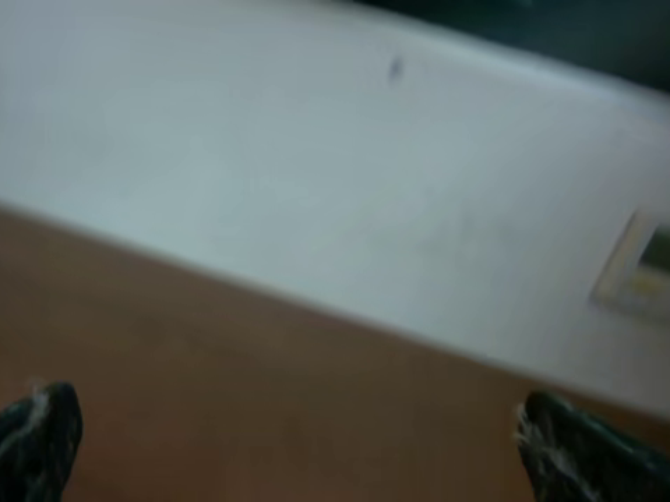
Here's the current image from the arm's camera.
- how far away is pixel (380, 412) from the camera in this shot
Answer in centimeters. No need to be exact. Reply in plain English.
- Along the camera's viewing axis, pixel (380, 412) is 48 centimeters out.
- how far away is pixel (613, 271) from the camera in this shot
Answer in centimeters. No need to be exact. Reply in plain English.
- Along the camera's viewing axis, pixel (613, 271) is 61 centimeters out.
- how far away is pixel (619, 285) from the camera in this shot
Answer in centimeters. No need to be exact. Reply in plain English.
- Along the camera's viewing axis, pixel (619, 285) is 62 centimeters out.
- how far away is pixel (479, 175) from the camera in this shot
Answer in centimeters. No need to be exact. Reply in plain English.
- Along the camera's viewing axis, pixel (479, 175) is 59 centimeters out.
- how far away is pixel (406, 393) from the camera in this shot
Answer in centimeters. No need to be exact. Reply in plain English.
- Along the camera's viewing axis, pixel (406, 393) is 52 centimeters out.
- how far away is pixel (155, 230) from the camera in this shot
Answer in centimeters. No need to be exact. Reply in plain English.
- Along the camera's viewing axis, pixel (155, 230) is 64 centimeters out.
